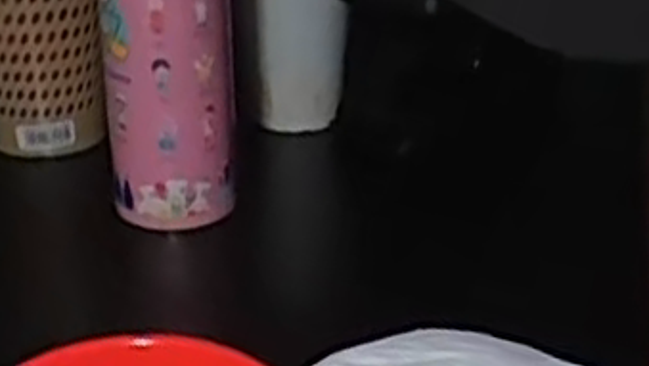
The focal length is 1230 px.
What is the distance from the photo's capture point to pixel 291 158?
735 mm

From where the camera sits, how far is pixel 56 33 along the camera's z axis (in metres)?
0.657

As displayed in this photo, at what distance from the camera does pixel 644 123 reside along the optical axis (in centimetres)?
86.9

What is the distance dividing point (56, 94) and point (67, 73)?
0.045ft

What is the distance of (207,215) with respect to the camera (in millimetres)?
612

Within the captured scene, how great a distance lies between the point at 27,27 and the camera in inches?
25.57

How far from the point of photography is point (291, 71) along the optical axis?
2.291ft

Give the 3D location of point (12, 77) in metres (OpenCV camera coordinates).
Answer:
(-0.170, -0.057, 0.666)

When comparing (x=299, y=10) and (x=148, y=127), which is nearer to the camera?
(x=148, y=127)

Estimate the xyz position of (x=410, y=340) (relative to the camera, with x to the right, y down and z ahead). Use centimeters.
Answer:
(3.1, 5.6, 44.4)

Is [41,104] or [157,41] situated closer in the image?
[157,41]

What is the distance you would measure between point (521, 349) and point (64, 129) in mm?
335

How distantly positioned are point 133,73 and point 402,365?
0.724 ft

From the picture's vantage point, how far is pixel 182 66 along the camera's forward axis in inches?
22.60

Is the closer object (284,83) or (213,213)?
(213,213)

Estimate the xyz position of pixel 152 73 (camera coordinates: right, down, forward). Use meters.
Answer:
(-0.081, -0.051, 0.574)

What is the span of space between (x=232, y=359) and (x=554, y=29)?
75.3cm

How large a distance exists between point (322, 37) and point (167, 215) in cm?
14.9

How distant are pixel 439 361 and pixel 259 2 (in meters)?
0.299

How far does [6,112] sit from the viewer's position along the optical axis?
0.677 meters

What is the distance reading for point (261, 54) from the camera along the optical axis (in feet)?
2.272
